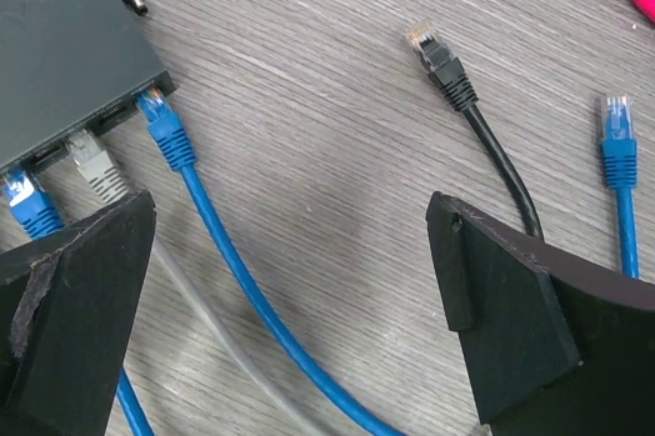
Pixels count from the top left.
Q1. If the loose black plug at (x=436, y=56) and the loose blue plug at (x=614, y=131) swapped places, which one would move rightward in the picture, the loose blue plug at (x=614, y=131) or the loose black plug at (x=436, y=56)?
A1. The loose black plug

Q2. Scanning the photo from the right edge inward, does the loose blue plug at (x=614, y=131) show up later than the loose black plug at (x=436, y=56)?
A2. No

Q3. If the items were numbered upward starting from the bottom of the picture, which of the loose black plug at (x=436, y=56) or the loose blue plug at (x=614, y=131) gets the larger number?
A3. The loose black plug

